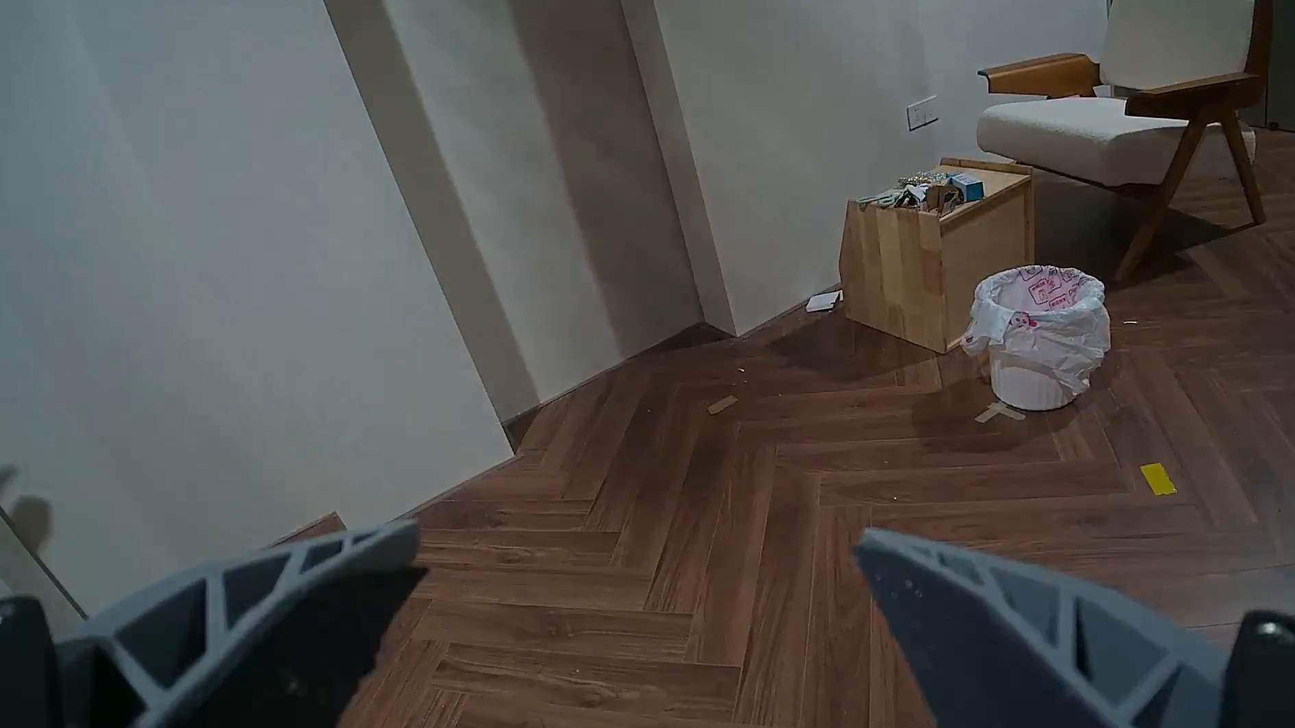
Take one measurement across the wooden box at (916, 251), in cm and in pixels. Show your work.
Physical size ≈ 51.5 cm
Endpoints: (842, 245), (1030, 262)
Size in the image = √((1030 − 842)² + (262 − 245)²) = 189 px
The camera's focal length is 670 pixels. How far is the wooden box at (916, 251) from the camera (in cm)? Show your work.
Distance from the camera = focal length × physical size / size in the image = 670 × 51.5 / 189 = 182.6 cm
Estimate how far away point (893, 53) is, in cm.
211.1
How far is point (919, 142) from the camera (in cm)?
240.7
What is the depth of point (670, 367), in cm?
207.2
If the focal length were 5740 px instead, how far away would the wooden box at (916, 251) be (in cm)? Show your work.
Distance from the camera = focal length × physical size / size in the image = 5740 × 51.5 / 189 = 1564.1 cm
